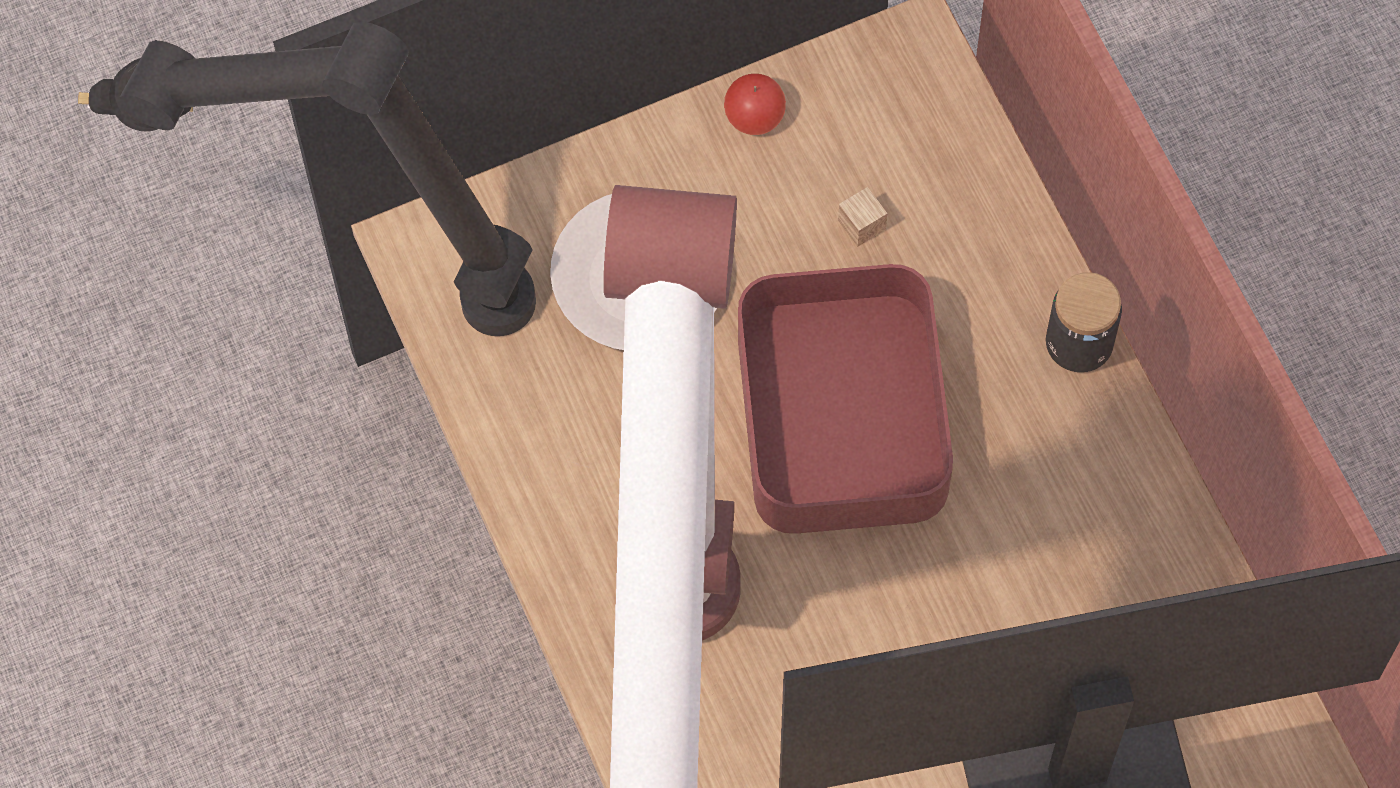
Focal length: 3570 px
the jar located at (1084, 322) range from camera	3.70 m
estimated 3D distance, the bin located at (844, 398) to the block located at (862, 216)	0.20 m
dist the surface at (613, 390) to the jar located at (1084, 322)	0.50 m
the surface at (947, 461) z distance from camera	3.70 m
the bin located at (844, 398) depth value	3.78 m
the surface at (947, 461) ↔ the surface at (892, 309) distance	0.21 m
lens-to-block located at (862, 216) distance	3.82 m
